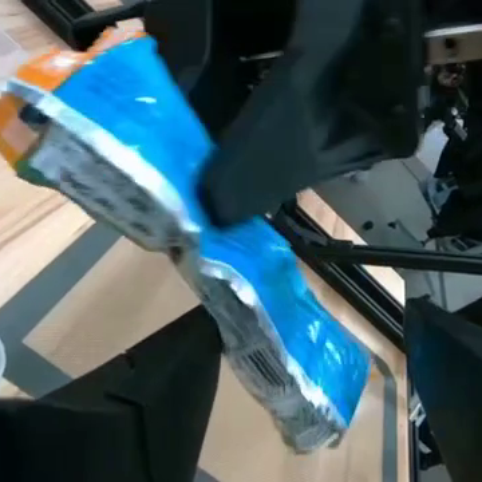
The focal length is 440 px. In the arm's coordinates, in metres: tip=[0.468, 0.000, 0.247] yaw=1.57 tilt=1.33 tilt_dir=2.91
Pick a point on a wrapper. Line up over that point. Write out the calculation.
Wrapper: pixel (97, 133)
Where the gripper would land: below the image
Offset right in the image ~ -0.065 m
Offset up in the image ~ 0.001 m
Image right, in the arm's axes = (cos(yaw), sin(yaw)) = (cos(1.57), sin(1.57)) = (0.001, 1.000)
Image up, in the arm's axes = (-sin(yaw), cos(yaw)) = (-1.000, 0.001)
Move = offset right * image right + offset up * image up = -0.065 * (0.001, 1.000) + 0.001 * (-1.000, 0.001) = (-0.001, -0.065) m
Goal = tip + move = (0.468, 0.000) + (-0.001, -0.065) = (0.467, -0.065) m
Length of the move = sqrt((-0.001)**2 + (-0.065)**2) = 0.065 m
Already lined up (within 0.02 m)? 0.065 >= 0.02, so no
